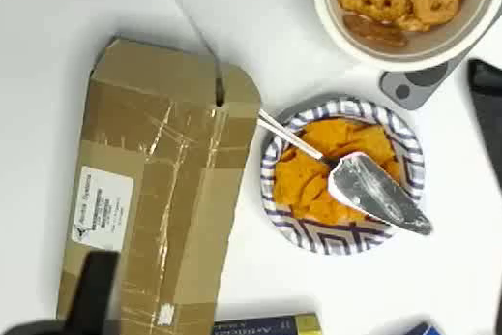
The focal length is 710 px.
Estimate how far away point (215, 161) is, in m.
0.624
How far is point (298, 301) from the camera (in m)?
0.732
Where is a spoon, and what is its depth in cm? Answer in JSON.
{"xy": [367, 191], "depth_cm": 65.2}
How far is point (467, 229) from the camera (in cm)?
69.6
